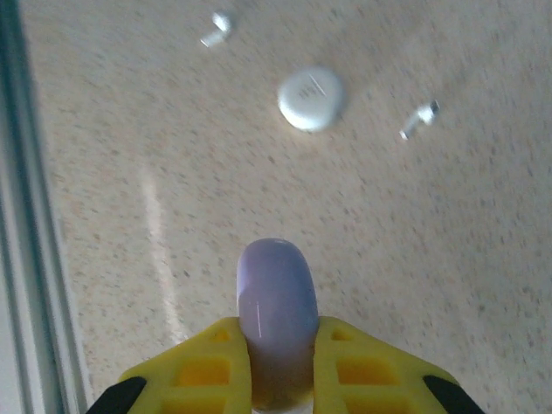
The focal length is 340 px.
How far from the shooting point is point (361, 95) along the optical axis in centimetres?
26.8

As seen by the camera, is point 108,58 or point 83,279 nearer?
point 83,279

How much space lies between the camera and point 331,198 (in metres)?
0.257

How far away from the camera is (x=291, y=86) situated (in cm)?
25.8

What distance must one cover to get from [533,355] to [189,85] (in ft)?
1.060

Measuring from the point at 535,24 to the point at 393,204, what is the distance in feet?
0.576

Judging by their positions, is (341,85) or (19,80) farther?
(19,80)

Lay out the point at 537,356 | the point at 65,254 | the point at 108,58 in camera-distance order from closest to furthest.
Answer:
the point at 537,356
the point at 65,254
the point at 108,58

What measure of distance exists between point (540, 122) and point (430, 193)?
93 millimetres

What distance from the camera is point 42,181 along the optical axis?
30.3 cm

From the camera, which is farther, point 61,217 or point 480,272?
point 61,217

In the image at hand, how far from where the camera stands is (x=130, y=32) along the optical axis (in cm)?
31.7

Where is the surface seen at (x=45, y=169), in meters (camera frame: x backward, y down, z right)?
(-0.304, -0.034, -0.206)

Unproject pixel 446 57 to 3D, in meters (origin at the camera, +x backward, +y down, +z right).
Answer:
(-0.263, -0.116, 0.132)

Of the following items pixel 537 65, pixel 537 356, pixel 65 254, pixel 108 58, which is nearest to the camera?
pixel 537 356

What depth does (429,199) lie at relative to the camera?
0.245 metres

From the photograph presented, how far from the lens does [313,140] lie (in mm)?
268

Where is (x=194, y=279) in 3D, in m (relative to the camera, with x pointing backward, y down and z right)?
(-0.262, 0.055, -0.063)

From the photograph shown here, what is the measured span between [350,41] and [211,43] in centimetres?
11.9

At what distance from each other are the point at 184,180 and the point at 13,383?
0.695ft

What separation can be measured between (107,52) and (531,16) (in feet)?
1.164

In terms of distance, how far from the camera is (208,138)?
0.283 metres

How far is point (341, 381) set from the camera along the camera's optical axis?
0.227ft
